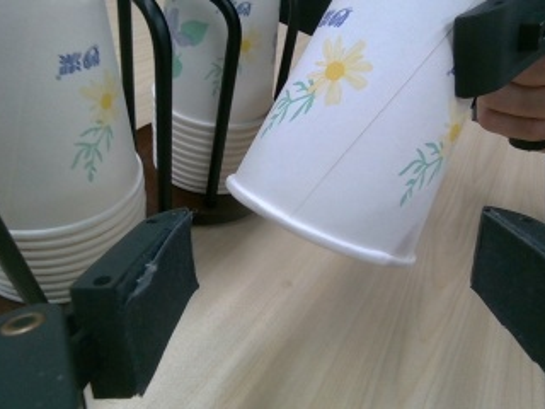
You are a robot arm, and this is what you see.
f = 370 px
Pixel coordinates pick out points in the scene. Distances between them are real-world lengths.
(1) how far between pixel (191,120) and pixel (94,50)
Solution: 0.084 m
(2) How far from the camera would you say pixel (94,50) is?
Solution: 0.120 m
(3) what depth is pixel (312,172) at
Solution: 0.102 m
